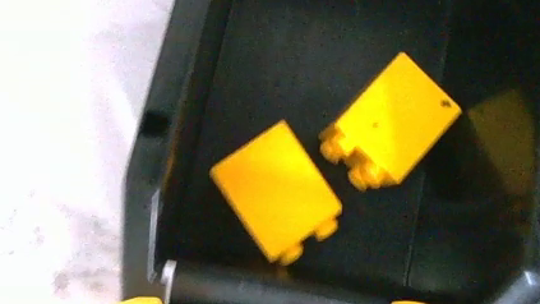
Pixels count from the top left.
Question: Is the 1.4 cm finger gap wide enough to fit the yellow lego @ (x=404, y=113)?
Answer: no

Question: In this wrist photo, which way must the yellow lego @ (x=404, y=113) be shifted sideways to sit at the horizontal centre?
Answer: left

